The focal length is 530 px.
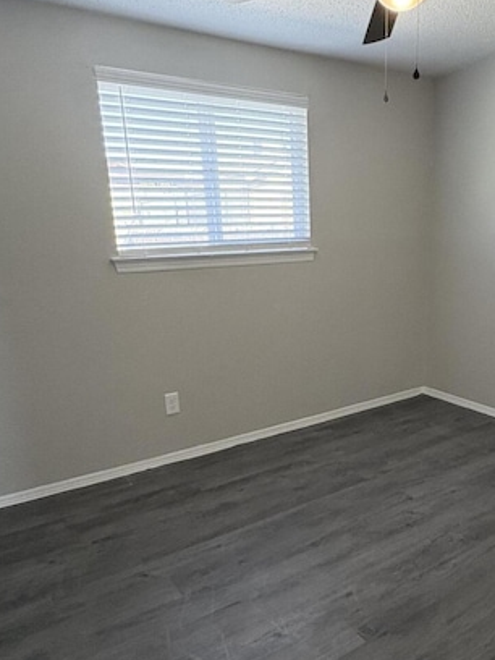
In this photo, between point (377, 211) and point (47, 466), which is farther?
point (377, 211)

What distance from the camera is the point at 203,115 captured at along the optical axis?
129 inches

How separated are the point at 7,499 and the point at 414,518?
2124 mm

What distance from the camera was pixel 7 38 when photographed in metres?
2.85

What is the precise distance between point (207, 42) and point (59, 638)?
9.93 feet

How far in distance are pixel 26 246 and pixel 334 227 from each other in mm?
1878

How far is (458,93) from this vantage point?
12.2 feet

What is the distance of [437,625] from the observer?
172cm

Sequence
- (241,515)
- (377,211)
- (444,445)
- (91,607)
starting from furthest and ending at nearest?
(377,211) > (444,445) > (241,515) > (91,607)

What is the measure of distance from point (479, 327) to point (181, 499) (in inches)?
95.5

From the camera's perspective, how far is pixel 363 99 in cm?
369

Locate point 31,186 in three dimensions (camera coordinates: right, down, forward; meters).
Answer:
(-1.01, -0.68, 2.93)

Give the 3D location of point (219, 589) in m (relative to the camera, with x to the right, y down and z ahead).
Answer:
(-0.09, 1.06, 2.11)

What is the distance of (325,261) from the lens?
3.71 meters

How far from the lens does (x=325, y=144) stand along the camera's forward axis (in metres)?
3.61

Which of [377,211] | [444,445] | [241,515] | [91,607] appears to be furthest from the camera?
[377,211]

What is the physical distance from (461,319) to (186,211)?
2.15 metres

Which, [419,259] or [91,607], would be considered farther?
[419,259]

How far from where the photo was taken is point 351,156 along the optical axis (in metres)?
3.70

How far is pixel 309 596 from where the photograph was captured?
6.50ft

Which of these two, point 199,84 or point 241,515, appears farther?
point 199,84

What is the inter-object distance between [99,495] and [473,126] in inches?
134

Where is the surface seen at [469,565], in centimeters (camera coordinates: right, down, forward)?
(94, 99, 201)
